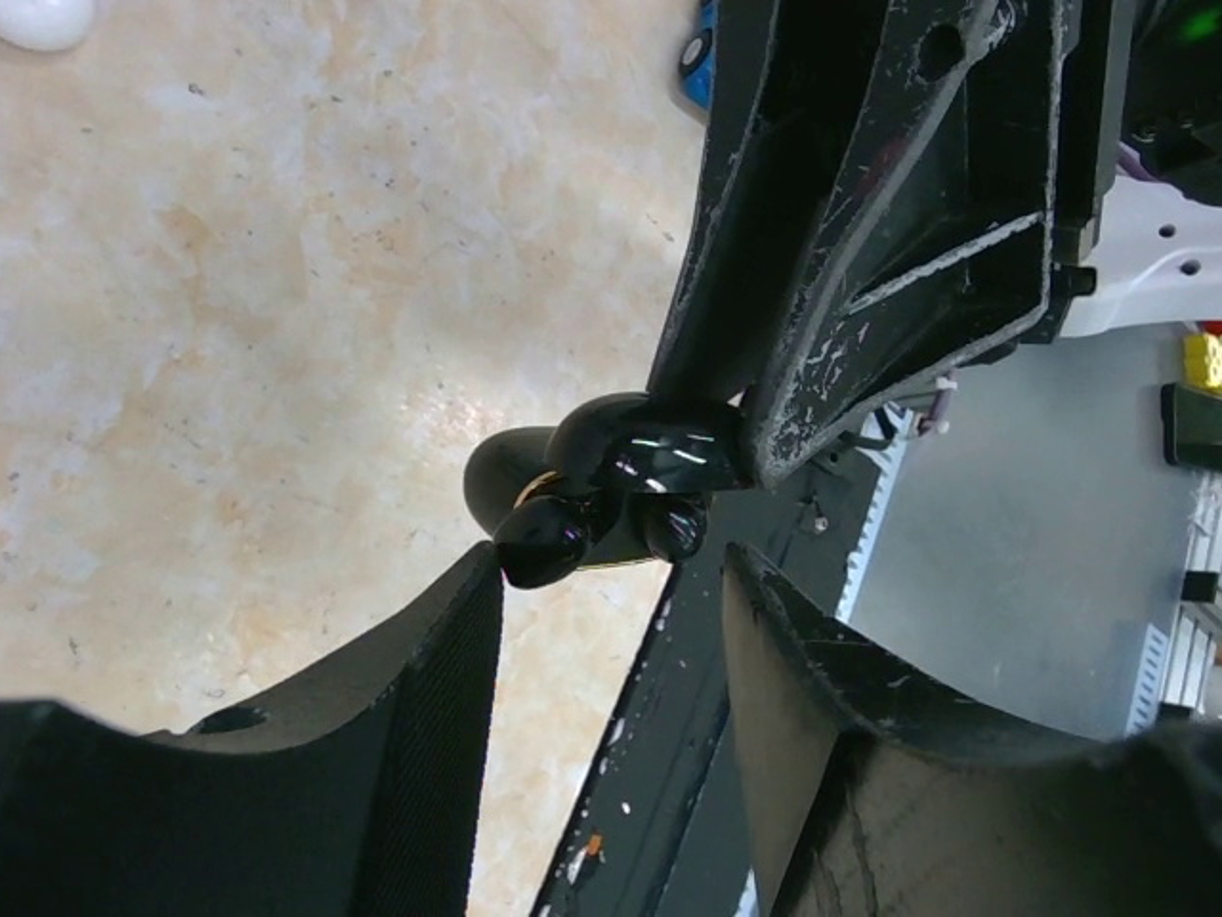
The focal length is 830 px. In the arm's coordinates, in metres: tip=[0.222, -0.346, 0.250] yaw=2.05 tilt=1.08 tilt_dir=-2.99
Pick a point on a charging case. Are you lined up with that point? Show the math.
Charging case: at (640, 470)
Where the gripper would land, going straight down: (578, 565)
Offset right in the picture: about 0.003 m
Offset up in the picture: about 0.017 m
Picture right, in the arm's axes = (cos(yaw), sin(yaw)) = (cos(2.05), sin(2.05)) = (-0.461, 0.887)
Picture up, in the arm's axes = (-sin(yaw), cos(yaw)) = (-0.887, -0.461)
Move = offset right * picture right + offset up * picture up = 0.003 * (-0.461, 0.887) + 0.017 * (-0.887, -0.461) = (-0.016, -0.005) m
Goal = tip + move = (0.222, -0.346) + (-0.016, -0.005) = (0.206, -0.351) m
Length of the move = sqrt((-0.016)^2 + (-0.005)^2) = 0.017 m
Lined up (within 0.02 m)? 0.017 < 0.02, so yes
